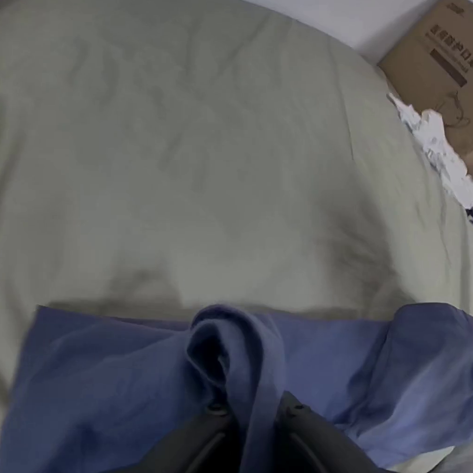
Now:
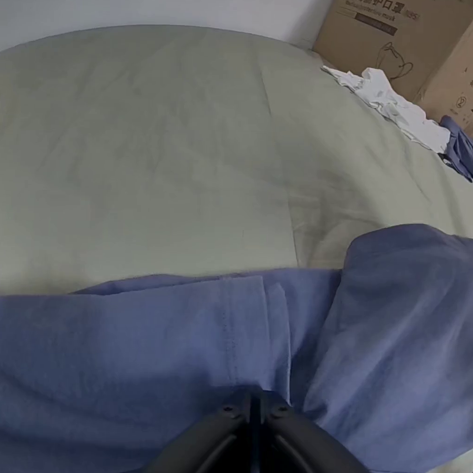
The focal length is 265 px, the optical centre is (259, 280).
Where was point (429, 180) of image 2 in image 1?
[453, 241]
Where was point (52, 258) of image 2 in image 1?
[191, 274]
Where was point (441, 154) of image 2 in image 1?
[469, 210]
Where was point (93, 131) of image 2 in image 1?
[210, 136]
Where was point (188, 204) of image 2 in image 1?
[297, 245]
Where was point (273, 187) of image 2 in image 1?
[351, 239]
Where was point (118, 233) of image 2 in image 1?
[247, 262]
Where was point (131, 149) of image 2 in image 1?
[249, 172]
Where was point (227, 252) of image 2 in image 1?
[320, 294]
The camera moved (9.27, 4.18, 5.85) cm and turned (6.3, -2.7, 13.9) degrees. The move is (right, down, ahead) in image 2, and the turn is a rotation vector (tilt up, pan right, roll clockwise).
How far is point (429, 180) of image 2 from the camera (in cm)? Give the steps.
Match in image 1: (453, 241)
Lens distortion: too large to triangulate
Depth: about 35.4 cm
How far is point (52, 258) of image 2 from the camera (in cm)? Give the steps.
Match in image 1: (191, 274)
Lens distortion: too large to triangulate
Depth: about 13.4 cm
